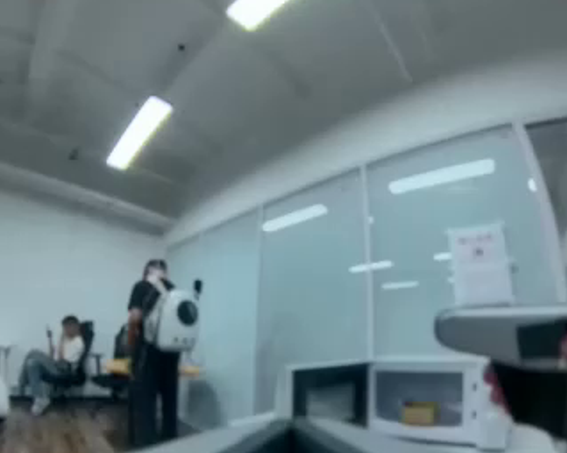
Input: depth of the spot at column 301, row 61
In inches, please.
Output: 98.4
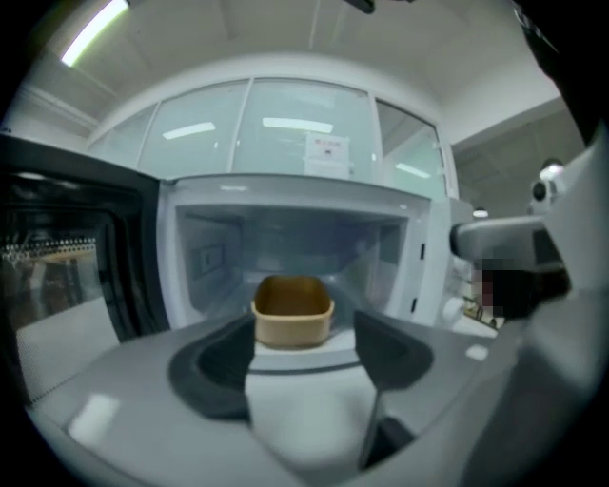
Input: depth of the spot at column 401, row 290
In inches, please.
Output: 6.8
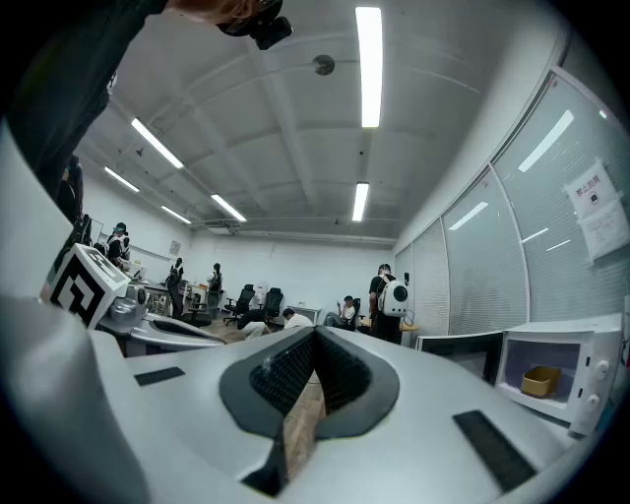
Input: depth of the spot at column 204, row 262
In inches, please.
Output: 182.7
